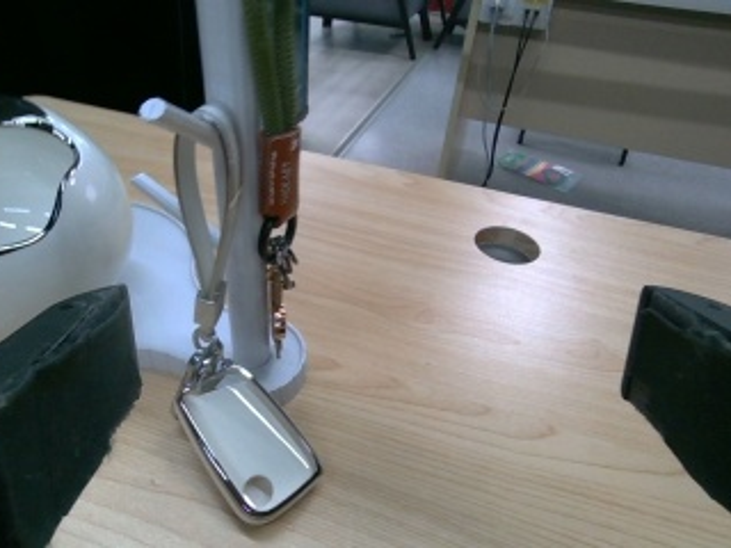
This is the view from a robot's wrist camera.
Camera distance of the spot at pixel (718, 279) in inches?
Approximately 14.9 inches.
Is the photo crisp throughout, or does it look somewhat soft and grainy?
It looks somewhat soft and grainy, especially in the background.
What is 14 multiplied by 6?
14 multiplied by 6 is 84.
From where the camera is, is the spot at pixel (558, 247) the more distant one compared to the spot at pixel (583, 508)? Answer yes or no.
Yes.
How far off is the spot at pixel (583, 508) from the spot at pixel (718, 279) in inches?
Approximately 9.6 inches.
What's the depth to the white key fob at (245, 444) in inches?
Approximately 8.4 inches.
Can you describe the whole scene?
Two dark gripper fingers reach in from either side over a light wood-grain tabletop with a round hole in it. On the left, a pale stand with pegs holds a white and silver key fob on a strap and a green cord with a brown band, next to a glossy white rounded object. Behind the table are a grey floor, some furniture legs and hanging cables.
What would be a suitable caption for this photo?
A robot gripper faces a small stand hung with keyrings on a wooden table.
